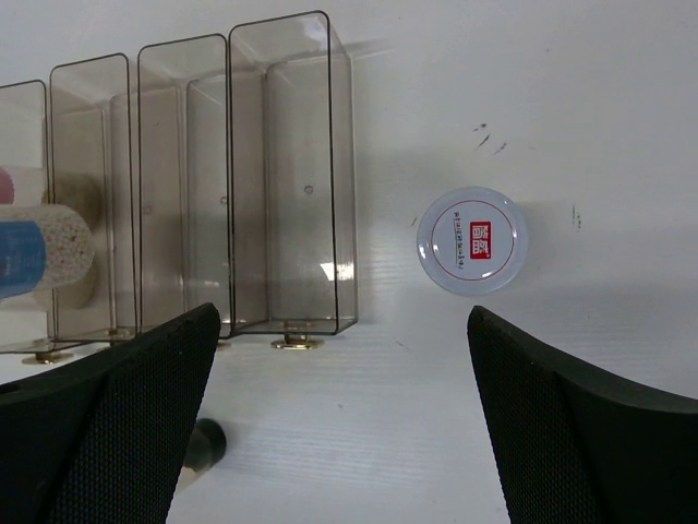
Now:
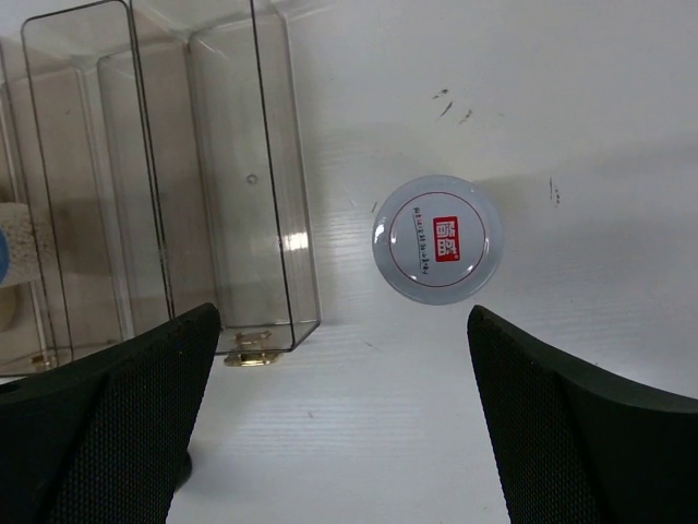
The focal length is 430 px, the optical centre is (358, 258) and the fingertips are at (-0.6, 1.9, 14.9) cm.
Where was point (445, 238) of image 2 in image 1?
[479, 240]
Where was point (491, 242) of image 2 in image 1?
[518, 246]
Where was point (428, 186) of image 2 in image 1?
[466, 195]
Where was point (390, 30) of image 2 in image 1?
[440, 72]
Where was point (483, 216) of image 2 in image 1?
[513, 223]
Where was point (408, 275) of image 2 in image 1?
[445, 269]
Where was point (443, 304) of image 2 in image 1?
[473, 295]
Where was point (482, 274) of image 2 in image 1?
[508, 273]
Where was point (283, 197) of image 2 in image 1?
[335, 206]
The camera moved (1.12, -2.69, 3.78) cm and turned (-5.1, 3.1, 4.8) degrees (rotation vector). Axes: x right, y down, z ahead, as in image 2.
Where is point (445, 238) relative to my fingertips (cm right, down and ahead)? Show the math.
Match in image 1: (479, 240)
Lens distortion: small
Corrected for the turn = (479, 240) rotated by (5.1, -3.1, -4.8) degrees = (452, 193)
Parallax in y = 193 − 238 = -45 px
Pixels from centre = 193 − 258 = -65 px
Depth = (focal length × move down − pixels from centre × move ahead) ÷ parallax = (430 × (-2.69) − (-65) × 3.78) ÷ (-45) = (-1156.7 − (-245.7)) ÷ (-45) = -911 ÷ (-45) = 20.2 cm
Right of the camera = (x − centre x) × depth ÷ focal length = (445 − 358) × 20.2 ÷ 430 = 4.1 cm
Down from the camera = (y − centre y) × depth ÷ focal length = (238 − 258) × 20.2 ÷ 430 = -0.9 cm
Offset = (right, down, depth) − fingertips = (4.1, -0.9, 20.2) − (-0.6, 1.9, 14.9) = (4.7, -2.8, 5.3) cm
If I closed now, would that point be between the fingertips? no
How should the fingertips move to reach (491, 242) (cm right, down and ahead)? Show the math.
Match in image 1: (518, 246)
Lens distortion: small
Corrected for the turn = (518, 246) rotated by (5.1, -3.1, -4.8) degrees = (490, 196)
Parallax in y = 196 − 242 = -46 px
Pixels from centre = 196 − 258 = -62 px
Depth = (focal length × move down − pixels from centre × move ahead) ÷ parallax = (430 × (-2.69) − (-62) × 3.78) ÷ (-46) = (-1156.7 − (-234.36)) ÷ (-46) = -922.34 ÷ (-46) = 20.1 cm
Right of the camera = (x − centre x) × depth ÷ focal length = (491 − 358) × 20.1 ÷ 430 = 6.2 cm
Down from the camera = (y − centre y) × depth ÷ focal length = (242 − 258) × 20.1 ÷ 430 = -0.7 cm
Offset = (right, down, depth) − fingertips = (6.2, -0.7, 20.1) − (-0.6, 1.9, 14.9) = (6.8, -2.6, 5.2) cm
If I closed now, would that point be between the fingertips? no
